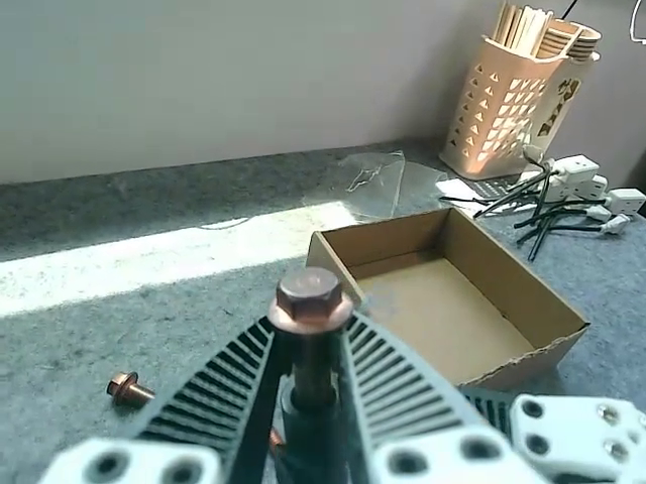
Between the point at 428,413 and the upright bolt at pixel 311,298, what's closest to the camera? the point at 428,413
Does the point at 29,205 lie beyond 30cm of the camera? yes
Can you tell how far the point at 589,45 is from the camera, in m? approx. 0.522m
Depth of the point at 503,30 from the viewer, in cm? approx. 52.9cm
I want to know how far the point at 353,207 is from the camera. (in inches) approx. 19.0in
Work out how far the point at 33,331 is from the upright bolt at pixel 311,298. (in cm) approx. 27.3cm
